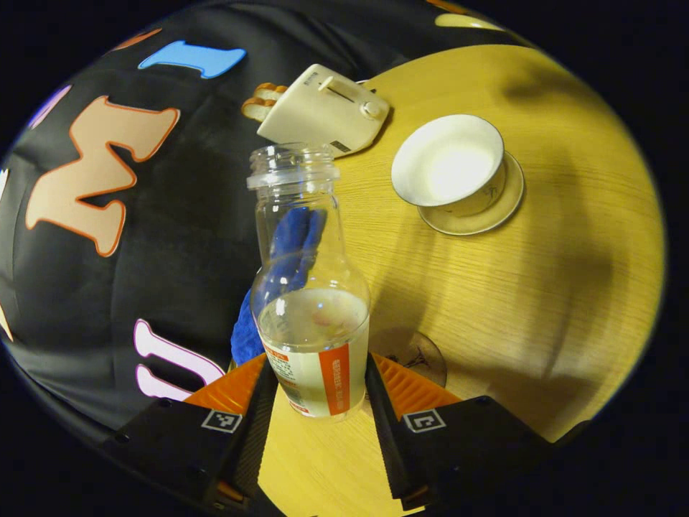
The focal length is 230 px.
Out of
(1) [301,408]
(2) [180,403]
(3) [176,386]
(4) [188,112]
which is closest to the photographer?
(2) [180,403]

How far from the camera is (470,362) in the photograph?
12.1cm

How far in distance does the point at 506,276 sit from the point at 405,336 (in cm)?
9.2

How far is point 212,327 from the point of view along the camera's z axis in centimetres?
44.4

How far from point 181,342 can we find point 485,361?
1.828 ft

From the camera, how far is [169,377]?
0.373 m

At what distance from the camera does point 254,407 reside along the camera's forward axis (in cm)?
7.3

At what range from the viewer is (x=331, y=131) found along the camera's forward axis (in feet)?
0.868

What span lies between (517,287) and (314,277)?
0.128 metres

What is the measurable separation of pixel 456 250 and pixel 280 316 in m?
0.142

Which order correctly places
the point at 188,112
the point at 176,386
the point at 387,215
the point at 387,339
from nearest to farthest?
the point at 387,339, the point at 387,215, the point at 188,112, the point at 176,386

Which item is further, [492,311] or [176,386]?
[176,386]

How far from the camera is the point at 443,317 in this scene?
5.93 inches

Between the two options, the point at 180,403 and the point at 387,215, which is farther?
the point at 387,215

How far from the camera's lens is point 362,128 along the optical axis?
0.266 m

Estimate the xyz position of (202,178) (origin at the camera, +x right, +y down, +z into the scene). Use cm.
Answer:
(-28.2, -18.7, 37.4)

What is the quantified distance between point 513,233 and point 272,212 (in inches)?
6.10

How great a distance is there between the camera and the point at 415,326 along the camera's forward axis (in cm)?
16.3

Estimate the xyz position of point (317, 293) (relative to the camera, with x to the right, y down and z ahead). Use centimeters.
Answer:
(-1.1, 1.6, 9.0)

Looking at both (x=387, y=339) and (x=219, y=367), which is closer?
(x=387, y=339)

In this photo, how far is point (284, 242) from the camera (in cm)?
8.7

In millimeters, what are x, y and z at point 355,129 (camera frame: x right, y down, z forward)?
(19, -196, 265)

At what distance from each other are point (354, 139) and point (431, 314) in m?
0.265
